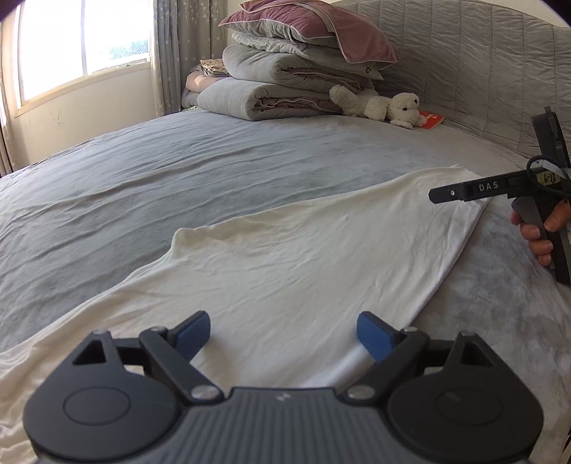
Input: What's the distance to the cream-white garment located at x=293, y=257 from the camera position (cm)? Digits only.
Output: 21.7
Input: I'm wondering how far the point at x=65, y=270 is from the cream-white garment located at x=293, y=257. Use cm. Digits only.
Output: 24.0
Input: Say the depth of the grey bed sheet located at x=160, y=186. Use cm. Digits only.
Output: 37.1
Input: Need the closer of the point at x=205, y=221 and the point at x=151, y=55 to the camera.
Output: point at x=205, y=221
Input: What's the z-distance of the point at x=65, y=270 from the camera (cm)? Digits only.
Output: 21.2
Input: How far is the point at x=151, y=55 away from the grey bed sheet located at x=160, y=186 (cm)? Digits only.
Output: 222.8
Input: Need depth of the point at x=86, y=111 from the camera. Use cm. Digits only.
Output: 158.8
